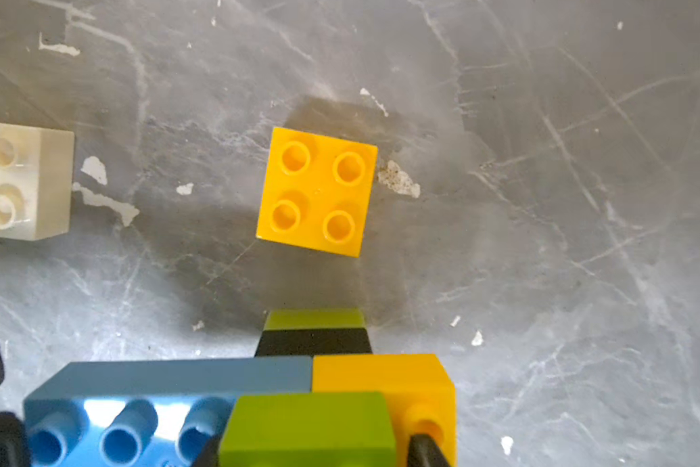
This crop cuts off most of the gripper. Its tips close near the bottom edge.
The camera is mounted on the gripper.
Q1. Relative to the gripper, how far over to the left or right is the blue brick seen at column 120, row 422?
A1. 4.3cm to the left

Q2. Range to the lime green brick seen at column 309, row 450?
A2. 7.7cm

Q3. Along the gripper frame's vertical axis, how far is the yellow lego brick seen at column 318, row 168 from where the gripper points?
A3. 3.6cm up

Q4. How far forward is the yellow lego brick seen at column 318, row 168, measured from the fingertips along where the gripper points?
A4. 6.0cm

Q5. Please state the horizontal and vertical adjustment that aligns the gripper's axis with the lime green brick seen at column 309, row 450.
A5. 0.2cm to the left, 1.8cm up

